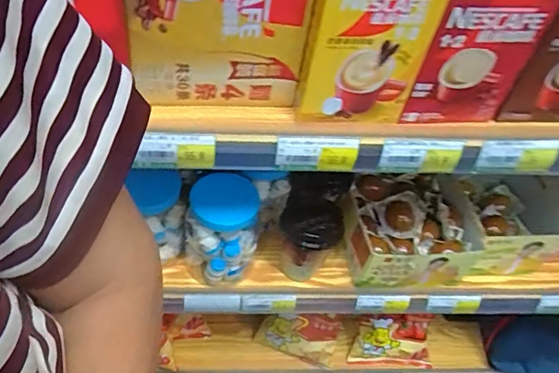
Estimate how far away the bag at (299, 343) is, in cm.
92.7
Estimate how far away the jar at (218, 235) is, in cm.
66.2
